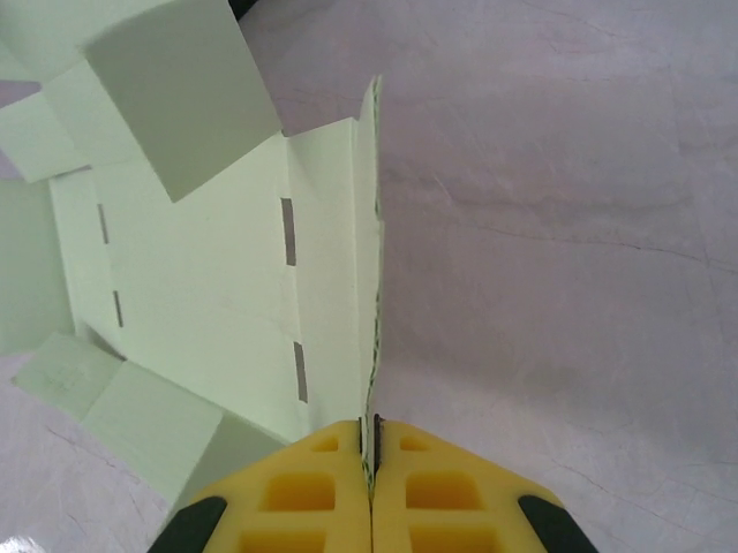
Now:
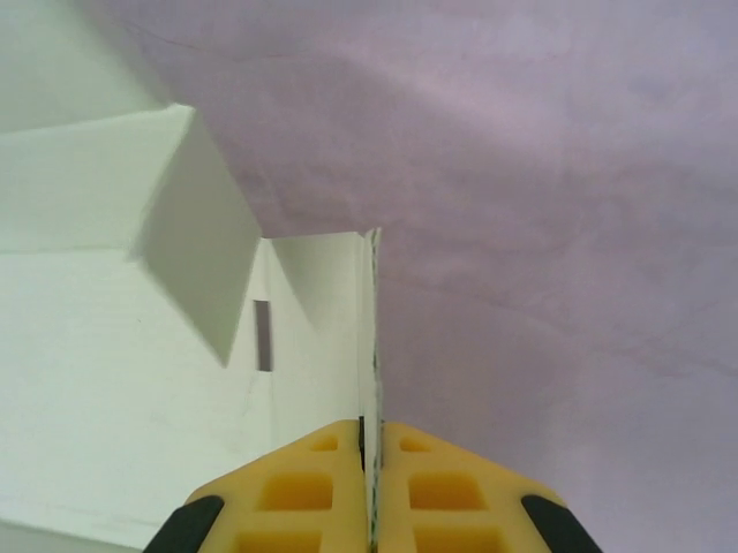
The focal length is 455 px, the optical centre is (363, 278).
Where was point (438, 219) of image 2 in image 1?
[585, 193]
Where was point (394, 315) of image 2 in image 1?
[557, 267]
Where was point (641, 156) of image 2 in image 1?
out of view
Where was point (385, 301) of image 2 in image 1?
[548, 257]
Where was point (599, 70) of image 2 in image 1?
[701, 75]
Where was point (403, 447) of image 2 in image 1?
on the gripper
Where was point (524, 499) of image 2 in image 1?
on the gripper
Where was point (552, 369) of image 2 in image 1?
[702, 294]
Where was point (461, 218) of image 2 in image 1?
[604, 190]
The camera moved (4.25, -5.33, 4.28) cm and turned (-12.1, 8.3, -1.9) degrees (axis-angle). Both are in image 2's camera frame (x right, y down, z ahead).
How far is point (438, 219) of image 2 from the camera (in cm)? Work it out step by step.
In image 1: (585, 193)
Lens distortion: small
Without the rotation = (585, 193) rotated by (12.1, -8.3, 1.9) degrees = (523, 103)
Disparity in y = 103 − 219 = -116 px
Pixels from centre = 103 − 278 = -175 px
Depth = (focal length × move down − pixels from centre × move ahead) / disparity = (455 × (-5.33) − (-175) × 4.28) / (-116) = (-2425.15 − (-749)) / (-116) = -1676.15 / (-116) = 14.4 cm
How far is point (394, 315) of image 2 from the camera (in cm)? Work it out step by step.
In image 1: (557, 267)
Lens distortion: small
Without the rotation = (557, 267) rotated by (12.1, -8.3, 1.9) degrees = (489, 177)
Disparity in y = 177 − 315 = -138 px
Pixels from centre = 177 − 278 = -101 px
Depth = (focal length × move down − pixels from centre × move ahead) / disparity = (455 × (-5.33) − (-101) × 4.28) / (-138) = (-2425.15 − (-432.28)) / (-138) = -1992.87 / (-138) = 14.4 cm
